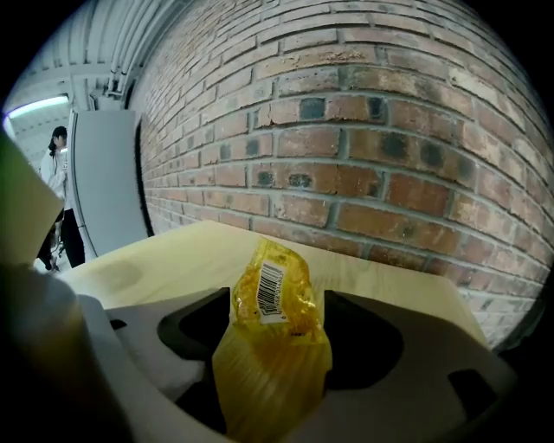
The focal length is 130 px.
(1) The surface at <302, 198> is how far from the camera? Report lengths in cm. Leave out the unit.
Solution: 23.0
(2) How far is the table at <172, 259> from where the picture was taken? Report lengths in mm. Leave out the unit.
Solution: 183
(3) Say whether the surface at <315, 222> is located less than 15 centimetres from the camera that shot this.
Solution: No
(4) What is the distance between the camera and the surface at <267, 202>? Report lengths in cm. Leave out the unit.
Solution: 26.8
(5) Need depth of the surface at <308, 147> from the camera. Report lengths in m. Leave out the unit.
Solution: 0.196
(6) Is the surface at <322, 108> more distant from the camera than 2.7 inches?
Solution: Yes
